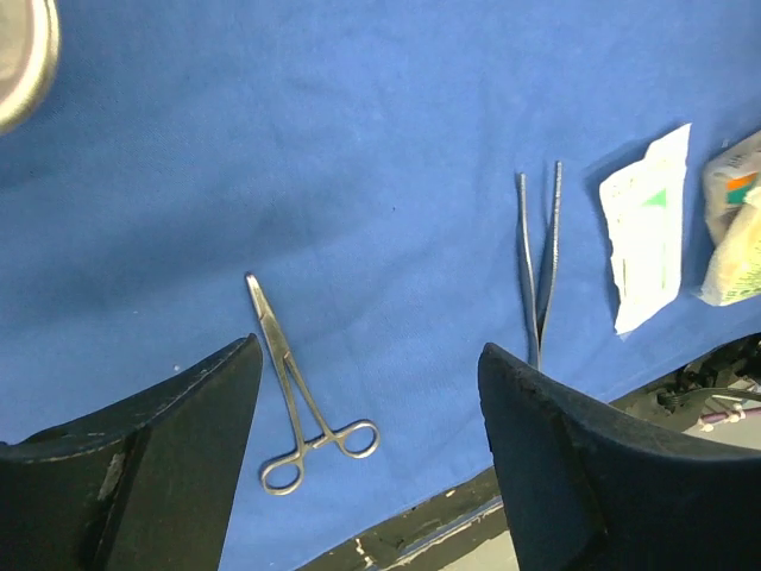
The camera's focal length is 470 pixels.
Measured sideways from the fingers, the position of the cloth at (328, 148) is 0.015 m left.
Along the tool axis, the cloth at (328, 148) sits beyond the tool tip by 0.073 m.
